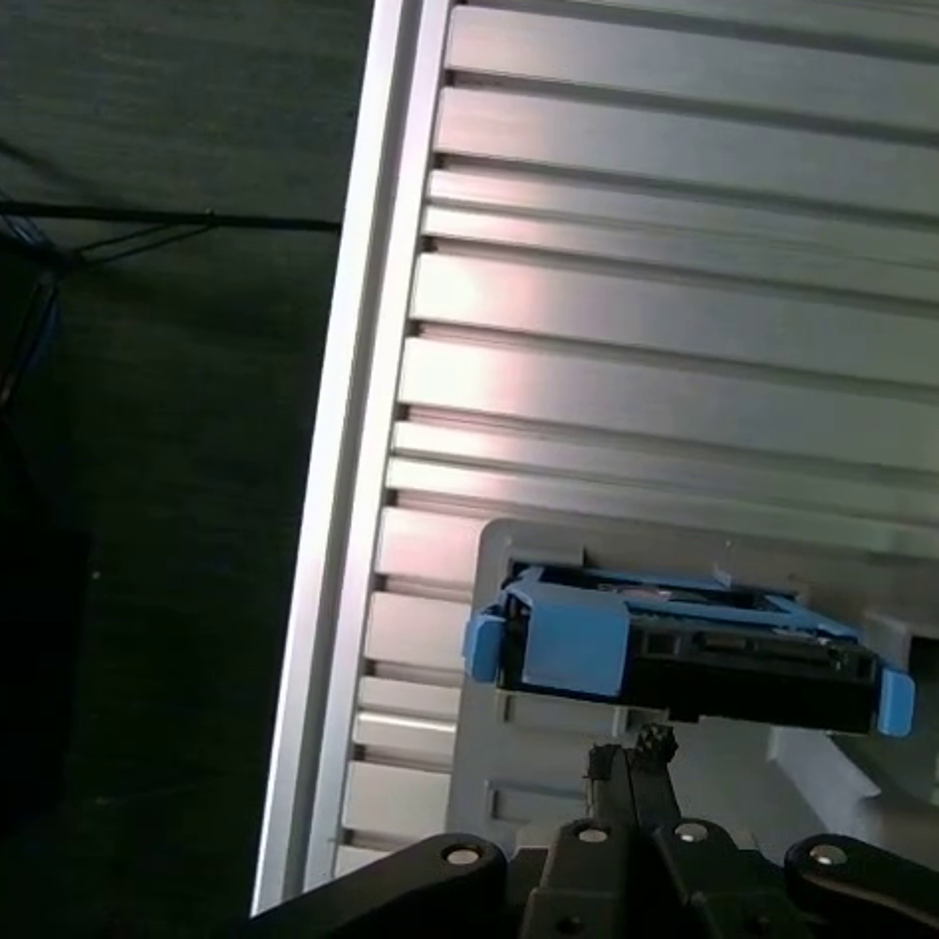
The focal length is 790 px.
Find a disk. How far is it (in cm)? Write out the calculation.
Position in the image: (691, 654)
Edge pixels: (470, 623), (911, 678)
Apparent size = sqrt((911 - 470)**2 + (678 - 623)**2) = 444 px
True size ~ 11.3 cm
Depth = focal length * true size / apparent size = 790 * 11.3 / 444 = 20.1 cm
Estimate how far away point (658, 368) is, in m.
0.364
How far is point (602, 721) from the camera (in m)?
0.344
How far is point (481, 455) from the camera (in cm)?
36.5
